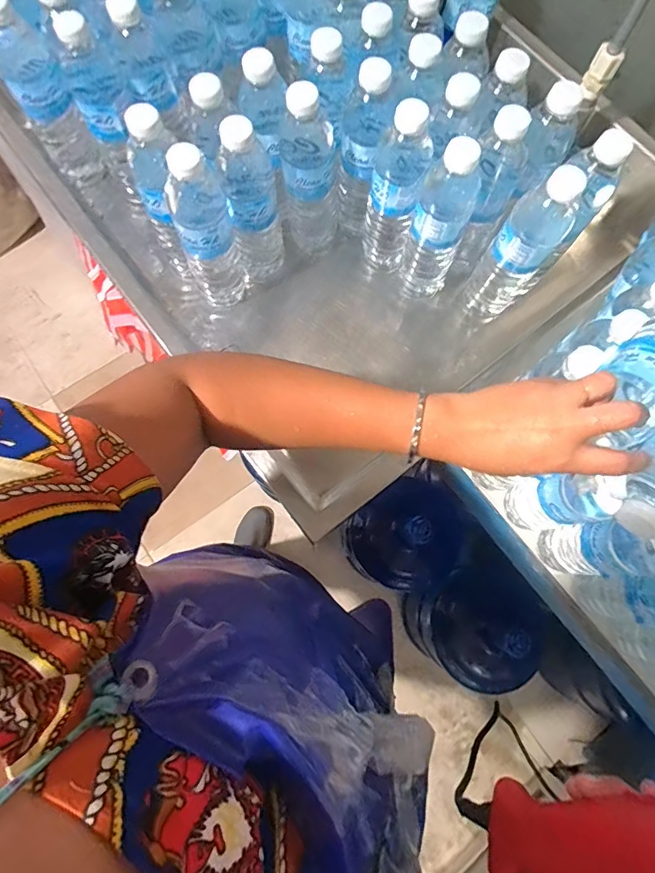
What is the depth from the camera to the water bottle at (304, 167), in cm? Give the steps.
Edge pixels: (306, 80), (309, 254)
Actual size parallel to the image plane ≈ 20.2 cm
Size in the image = √((309 - 306)² + (254 - 80)²) = 174 px
Focal length ≈ 460 px
Distance = focal length × actual size / size in the image = 460 × 20.2 / 174 = 53.4 cm
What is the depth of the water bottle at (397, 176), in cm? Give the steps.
Edge pixels: (424, 102), (369, 275)
Actual size parallel to the image plane ≈ 21.0 cm
Size in the image = √((424 - 369)² + (275 - 102)²) = 182 px
Distance = focal length × actual size / size in the image = 460 × 21.0 / 182 = 53.1 cm
